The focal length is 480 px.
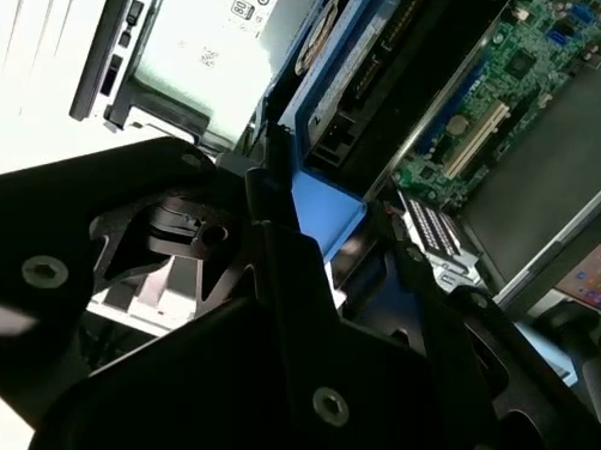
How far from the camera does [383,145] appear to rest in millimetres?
134

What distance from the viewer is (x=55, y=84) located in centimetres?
27.4

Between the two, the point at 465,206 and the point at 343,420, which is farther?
the point at 465,206

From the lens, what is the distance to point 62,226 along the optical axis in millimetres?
74

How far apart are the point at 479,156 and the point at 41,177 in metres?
0.451

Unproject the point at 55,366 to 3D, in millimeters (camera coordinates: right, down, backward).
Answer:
(-34, 20, -66)

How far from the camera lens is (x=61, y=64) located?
0.268 m

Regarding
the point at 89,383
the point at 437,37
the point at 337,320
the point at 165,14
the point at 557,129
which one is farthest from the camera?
the point at 557,129

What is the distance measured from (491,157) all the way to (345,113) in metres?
0.382

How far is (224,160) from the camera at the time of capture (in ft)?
0.387

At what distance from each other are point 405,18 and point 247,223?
0.227 ft

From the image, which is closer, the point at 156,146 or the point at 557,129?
the point at 156,146

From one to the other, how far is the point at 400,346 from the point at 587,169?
0.332m

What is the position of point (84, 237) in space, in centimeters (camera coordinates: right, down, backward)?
(-3.4, 0.2, -7.4)

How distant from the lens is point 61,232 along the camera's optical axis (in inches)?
2.87

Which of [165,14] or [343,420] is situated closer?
[343,420]

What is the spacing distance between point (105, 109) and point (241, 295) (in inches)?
9.30

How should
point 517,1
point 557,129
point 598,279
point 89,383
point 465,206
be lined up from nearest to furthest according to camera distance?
point 89,383, point 517,1, point 557,129, point 465,206, point 598,279

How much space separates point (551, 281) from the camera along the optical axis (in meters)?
0.358

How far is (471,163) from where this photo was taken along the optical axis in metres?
0.473

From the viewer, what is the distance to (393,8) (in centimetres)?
12.5

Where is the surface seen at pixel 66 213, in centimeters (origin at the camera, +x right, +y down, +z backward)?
(-3.8, -0.2, -7.6)

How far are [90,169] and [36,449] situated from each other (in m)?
0.050
